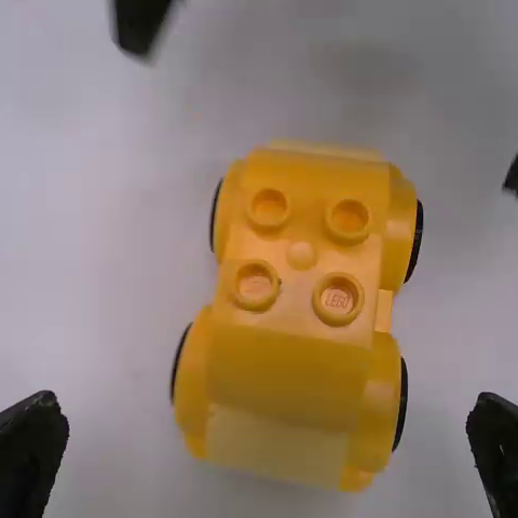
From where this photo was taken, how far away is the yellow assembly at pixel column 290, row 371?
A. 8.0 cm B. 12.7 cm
A. 8.0 cm
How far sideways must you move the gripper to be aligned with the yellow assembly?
right 0.5 cm
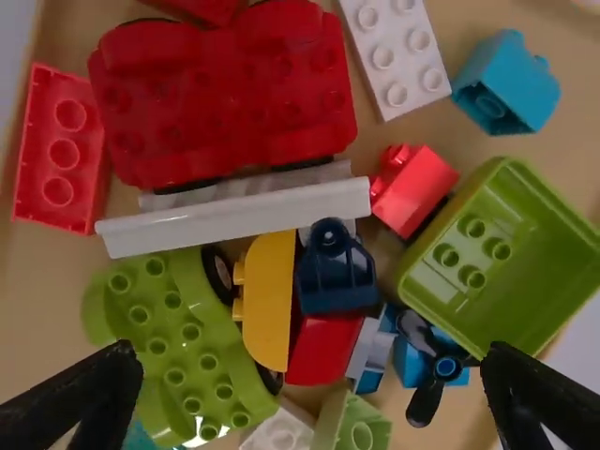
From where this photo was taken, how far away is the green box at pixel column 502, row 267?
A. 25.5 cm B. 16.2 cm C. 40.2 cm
B. 16.2 cm
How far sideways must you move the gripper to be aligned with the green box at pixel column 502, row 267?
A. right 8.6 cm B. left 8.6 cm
A. right 8.6 cm
